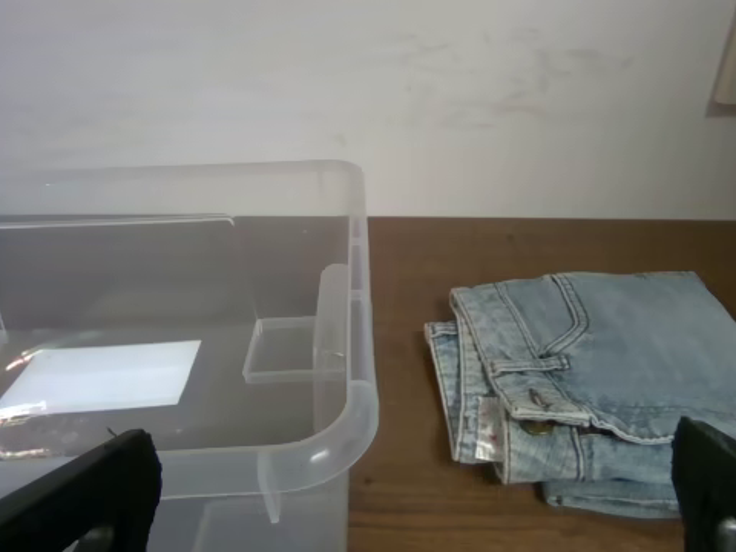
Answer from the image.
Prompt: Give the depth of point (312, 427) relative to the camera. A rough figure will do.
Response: 0.32 meters

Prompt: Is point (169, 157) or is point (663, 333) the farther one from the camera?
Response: point (169, 157)

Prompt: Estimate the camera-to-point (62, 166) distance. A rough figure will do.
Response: 0.64 meters

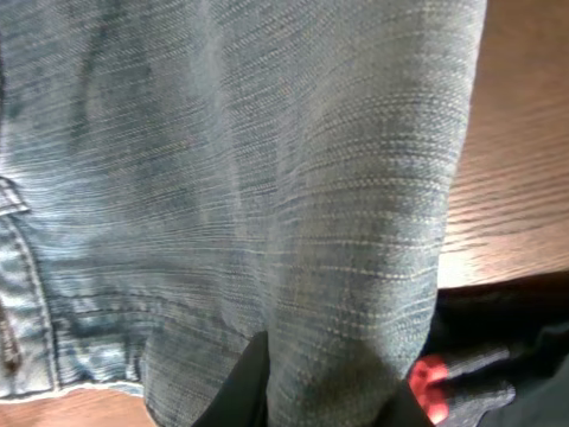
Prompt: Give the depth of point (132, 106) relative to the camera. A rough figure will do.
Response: 0.16 meters

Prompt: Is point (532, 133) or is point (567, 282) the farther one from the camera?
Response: point (567, 282)

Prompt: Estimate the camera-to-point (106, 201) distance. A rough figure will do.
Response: 0.17 meters

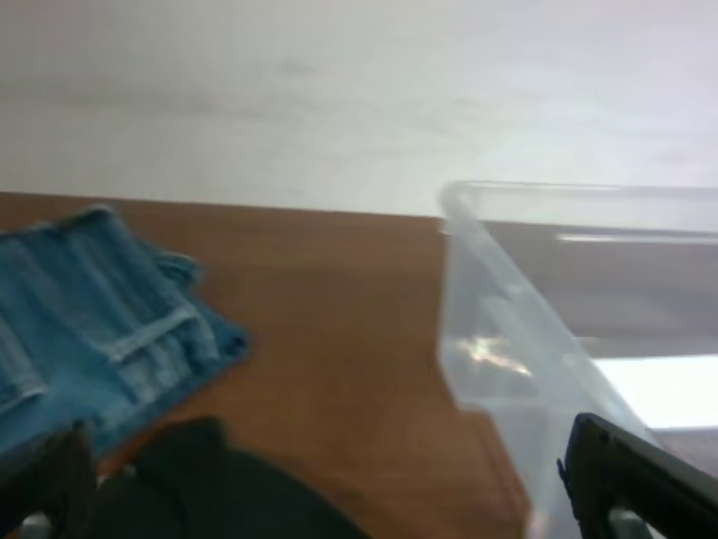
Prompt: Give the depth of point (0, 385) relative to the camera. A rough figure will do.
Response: 0.27 meters

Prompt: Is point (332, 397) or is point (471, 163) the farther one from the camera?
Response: point (471, 163)

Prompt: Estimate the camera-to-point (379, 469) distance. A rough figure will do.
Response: 0.29 meters

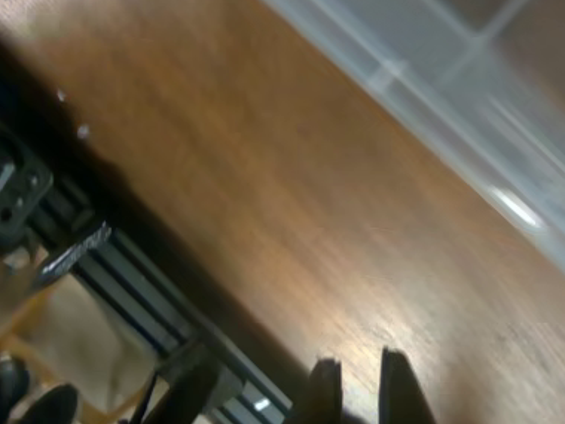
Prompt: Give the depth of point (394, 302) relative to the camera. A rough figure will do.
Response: 0.28 meters

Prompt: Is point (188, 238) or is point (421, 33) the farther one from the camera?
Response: point (188, 238)

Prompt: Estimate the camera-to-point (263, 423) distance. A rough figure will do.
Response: 0.35 meters

